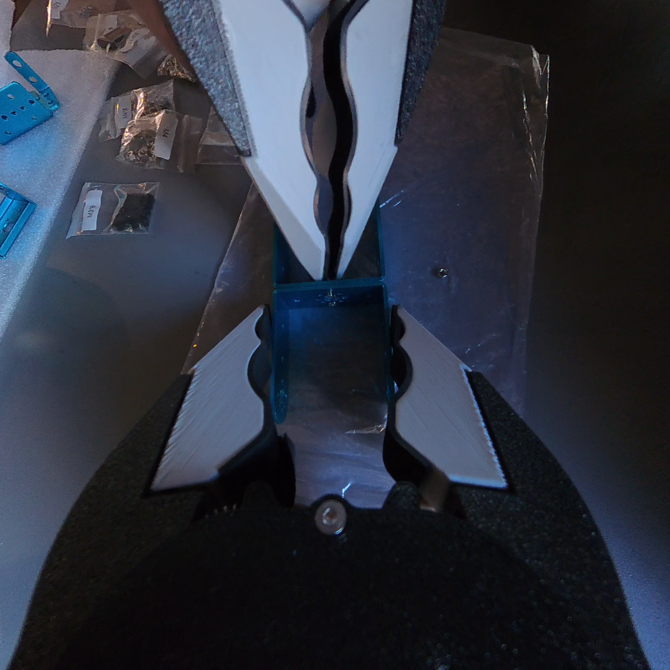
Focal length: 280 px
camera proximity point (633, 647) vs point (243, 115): point (633, 647)
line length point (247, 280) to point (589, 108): 23.8 cm
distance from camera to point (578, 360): 14.1 cm
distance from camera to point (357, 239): 13.3 cm
